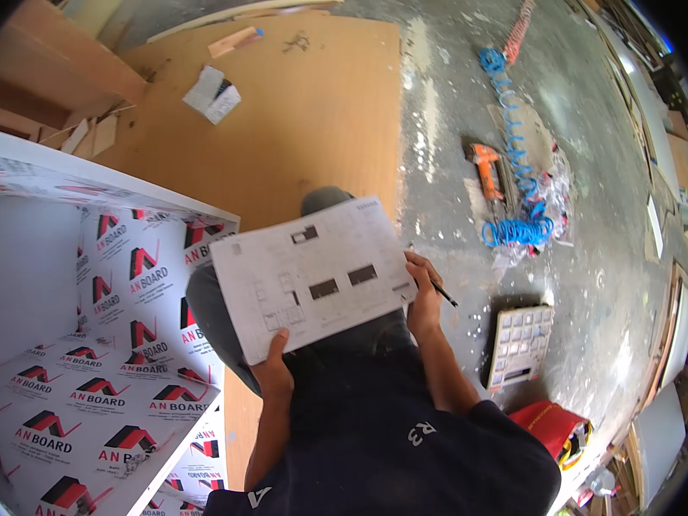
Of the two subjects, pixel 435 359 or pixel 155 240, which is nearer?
pixel 435 359

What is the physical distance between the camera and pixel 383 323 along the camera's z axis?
1.486ft

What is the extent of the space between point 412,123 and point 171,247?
2.734 ft

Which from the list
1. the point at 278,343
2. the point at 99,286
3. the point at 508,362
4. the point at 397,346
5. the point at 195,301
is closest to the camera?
the point at 278,343

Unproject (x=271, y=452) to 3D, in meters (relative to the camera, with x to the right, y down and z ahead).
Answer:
(-0.117, 0.325, 0.345)

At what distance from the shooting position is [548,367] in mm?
815

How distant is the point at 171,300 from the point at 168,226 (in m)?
0.21

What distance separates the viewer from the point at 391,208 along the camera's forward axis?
2.406 ft

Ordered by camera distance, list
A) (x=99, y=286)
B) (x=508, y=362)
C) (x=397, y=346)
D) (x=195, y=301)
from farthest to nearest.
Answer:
(x=508, y=362) → (x=99, y=286) → (x=195, y=301) → (x=397, y=346)

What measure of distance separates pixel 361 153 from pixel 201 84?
53.1 cm

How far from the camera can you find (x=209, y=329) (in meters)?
0.48

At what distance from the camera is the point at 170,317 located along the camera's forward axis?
0.63m

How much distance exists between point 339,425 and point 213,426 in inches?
22.19

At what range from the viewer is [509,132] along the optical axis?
0.79m

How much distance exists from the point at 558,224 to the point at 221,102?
1201 millimetres

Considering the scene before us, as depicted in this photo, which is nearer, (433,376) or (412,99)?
(433,376)

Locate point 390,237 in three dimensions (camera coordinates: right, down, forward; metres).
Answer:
(0.082, -0.036, 0.463)

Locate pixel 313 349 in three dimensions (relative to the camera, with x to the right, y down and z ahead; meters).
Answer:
(-0.054, 0.163, 0.452)

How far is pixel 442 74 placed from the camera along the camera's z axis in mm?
782

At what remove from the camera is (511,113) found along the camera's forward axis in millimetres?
800

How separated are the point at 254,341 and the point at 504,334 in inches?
30.91

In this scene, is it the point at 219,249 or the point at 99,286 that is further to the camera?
the point at 99,286

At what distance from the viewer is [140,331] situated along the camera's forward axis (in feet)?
2.04
